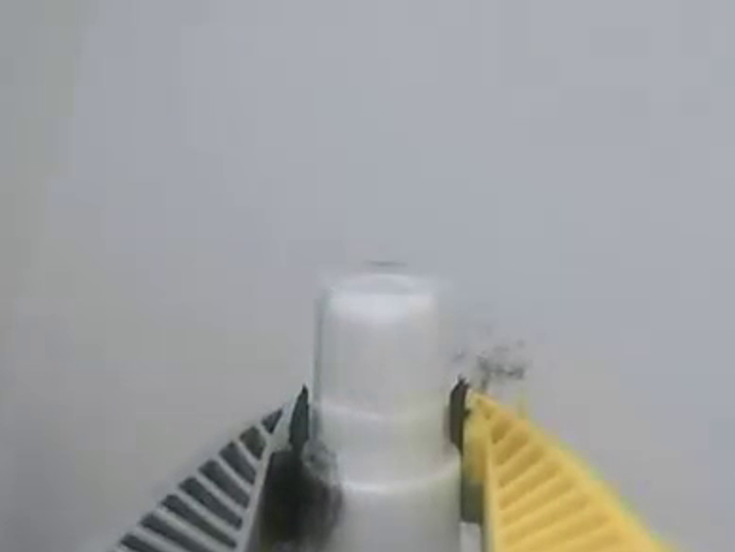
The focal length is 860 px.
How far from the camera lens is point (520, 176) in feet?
1.823

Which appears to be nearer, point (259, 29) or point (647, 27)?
point (647, 27)

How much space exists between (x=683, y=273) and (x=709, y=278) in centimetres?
1.5

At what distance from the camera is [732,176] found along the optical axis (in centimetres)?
49.3

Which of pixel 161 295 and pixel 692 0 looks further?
pixel 161 295

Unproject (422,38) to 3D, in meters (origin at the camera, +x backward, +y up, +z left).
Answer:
(-0.583, 0.163, -0.038)

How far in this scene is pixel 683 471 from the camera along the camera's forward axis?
20.54 inches

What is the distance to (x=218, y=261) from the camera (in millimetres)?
678

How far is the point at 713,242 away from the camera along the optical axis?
501 mm

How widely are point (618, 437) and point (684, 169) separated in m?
0.173

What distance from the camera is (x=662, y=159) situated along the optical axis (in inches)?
20.15

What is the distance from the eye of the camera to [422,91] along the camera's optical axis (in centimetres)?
58.6

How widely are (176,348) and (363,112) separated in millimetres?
250

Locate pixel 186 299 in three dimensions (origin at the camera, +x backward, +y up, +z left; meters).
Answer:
(-0.696, -0.019, 0.145)

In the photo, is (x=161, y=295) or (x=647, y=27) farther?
(x=161, y=295)

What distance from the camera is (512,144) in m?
0.557

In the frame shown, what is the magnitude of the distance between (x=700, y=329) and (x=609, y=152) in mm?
122

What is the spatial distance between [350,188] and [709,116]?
248mm

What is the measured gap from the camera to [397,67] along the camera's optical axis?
1.945 ft

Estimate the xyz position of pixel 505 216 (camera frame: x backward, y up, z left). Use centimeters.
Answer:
(-56.3, 4.0, -9.2)

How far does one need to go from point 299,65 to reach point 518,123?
0.577 feet
